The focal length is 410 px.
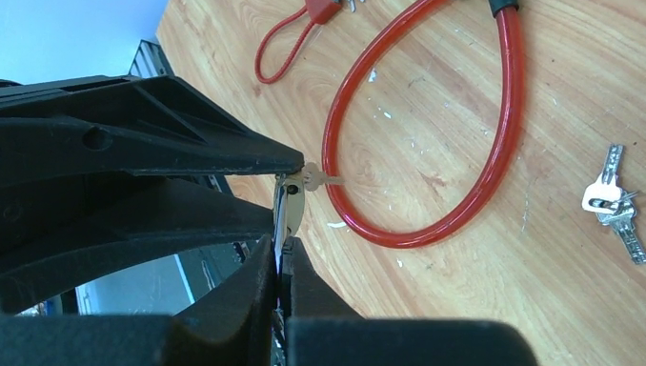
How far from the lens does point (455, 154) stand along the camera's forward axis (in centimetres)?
31.3

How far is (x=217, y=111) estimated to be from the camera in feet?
0.62

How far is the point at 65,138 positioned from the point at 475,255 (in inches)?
10.31

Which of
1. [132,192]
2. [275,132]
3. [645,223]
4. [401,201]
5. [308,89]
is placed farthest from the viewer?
[275,132]

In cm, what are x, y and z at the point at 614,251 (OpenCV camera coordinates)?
(16.6, 3.9, 24.1)

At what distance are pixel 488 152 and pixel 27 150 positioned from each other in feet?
0.89

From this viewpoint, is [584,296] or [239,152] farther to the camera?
[584,296]

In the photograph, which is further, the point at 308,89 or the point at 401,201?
the point at 308,89

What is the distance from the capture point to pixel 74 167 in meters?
0.14

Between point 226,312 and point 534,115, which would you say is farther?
point 534,115

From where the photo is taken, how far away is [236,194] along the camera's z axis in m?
0.51

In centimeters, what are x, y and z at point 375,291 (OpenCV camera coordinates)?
(4.5, 9.2, 35.0)

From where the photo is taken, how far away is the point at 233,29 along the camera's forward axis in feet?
1.79

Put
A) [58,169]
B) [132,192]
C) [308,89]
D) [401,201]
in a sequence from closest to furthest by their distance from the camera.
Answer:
1. [58,169]
2. [132,192]
3. [401,201]
4. [308,89]

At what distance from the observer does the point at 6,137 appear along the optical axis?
123mm

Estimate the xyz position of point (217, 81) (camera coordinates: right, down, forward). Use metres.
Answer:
(-0.146, -0.140, 0.563)

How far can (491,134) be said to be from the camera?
11.64 inches

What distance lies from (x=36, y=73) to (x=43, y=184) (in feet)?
2.37

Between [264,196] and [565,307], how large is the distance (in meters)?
0.31

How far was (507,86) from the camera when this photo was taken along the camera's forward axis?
0.28 meters

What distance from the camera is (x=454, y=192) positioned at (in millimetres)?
311

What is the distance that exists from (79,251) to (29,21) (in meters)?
0.70

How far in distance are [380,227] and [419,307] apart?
7.2 cm
